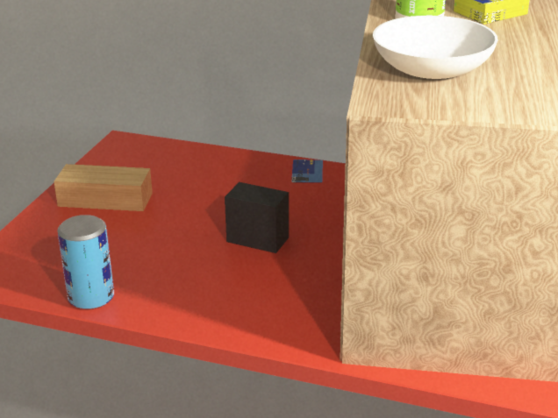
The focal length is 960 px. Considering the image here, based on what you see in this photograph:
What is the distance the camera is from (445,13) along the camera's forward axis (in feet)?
4.53

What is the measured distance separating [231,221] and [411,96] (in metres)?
0.45

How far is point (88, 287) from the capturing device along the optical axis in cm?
133.4

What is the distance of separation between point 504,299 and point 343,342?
0.696 ft

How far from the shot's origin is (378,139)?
1080mm

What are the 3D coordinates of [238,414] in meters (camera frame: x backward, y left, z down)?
(-2.291, 0.098, 0.494)

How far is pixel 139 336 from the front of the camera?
1.32 meters

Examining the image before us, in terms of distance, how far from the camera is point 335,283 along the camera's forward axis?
1407mm

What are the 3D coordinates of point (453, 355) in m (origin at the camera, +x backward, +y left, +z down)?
(-1.215, -0.221, 0.186)

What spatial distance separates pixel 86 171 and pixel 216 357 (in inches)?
19.09

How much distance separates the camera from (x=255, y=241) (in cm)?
148.3

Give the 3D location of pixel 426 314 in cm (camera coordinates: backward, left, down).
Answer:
(-118.9, -18.4, 13.1)

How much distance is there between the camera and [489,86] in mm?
1151

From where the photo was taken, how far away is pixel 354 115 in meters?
1.08

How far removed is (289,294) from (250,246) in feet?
0.46

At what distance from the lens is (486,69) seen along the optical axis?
119.7 centimetres

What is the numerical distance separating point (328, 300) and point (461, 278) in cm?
26.7
